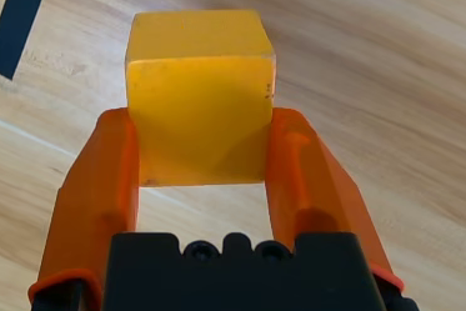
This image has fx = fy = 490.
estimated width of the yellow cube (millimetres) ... 39
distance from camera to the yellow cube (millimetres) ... 129
